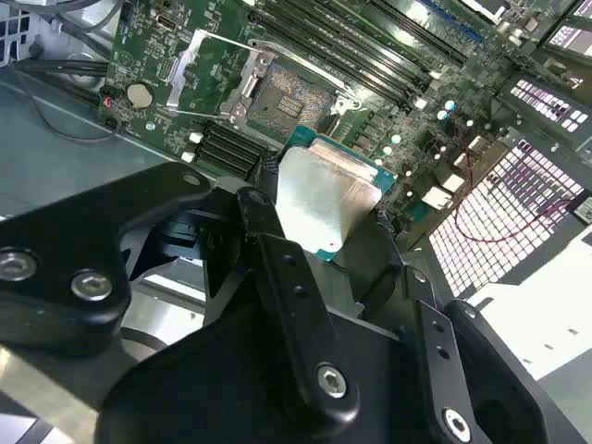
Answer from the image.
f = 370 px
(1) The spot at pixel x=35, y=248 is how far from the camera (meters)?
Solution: It's 0.06m away.
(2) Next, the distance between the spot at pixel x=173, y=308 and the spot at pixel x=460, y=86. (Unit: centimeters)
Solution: About 36cm apart.
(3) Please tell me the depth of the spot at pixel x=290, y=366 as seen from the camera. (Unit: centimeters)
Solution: The camera is 6cm from the spot at pixel x=290, y=366.
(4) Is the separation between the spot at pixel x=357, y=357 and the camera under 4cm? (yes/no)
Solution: No.
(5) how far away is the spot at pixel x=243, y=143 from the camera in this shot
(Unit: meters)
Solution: The depth is 0.33m.
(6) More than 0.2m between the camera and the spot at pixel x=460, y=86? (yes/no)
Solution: Yes.
